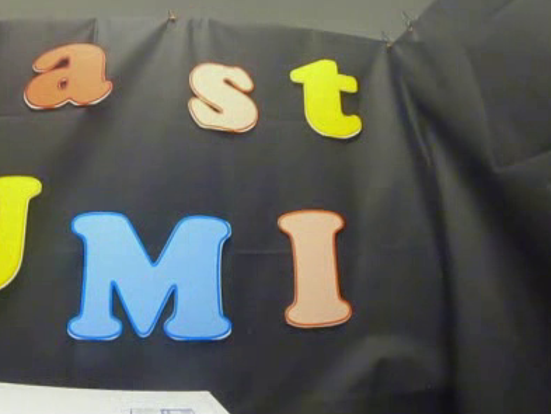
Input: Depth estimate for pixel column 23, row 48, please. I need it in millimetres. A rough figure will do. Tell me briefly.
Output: The depth is 1032 mm.
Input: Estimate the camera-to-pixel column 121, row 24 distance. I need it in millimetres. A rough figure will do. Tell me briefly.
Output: It's 1149 mm away.
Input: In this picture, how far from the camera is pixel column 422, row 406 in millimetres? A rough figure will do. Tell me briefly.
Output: Close to 856 mm.
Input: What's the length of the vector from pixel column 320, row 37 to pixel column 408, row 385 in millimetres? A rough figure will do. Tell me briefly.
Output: That's roughly 1078 mm.
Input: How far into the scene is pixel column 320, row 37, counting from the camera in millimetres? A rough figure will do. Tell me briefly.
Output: Maybe 1300 mm.
